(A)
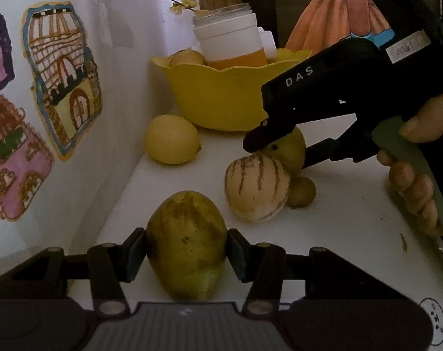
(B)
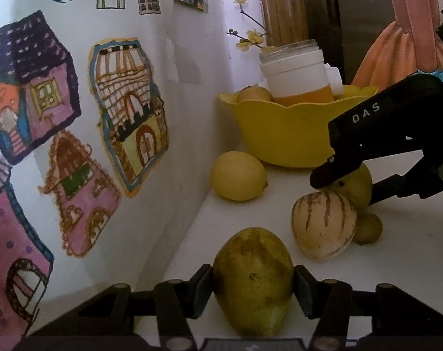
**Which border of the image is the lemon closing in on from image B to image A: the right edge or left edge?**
left edge

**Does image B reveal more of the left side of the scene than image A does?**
yes

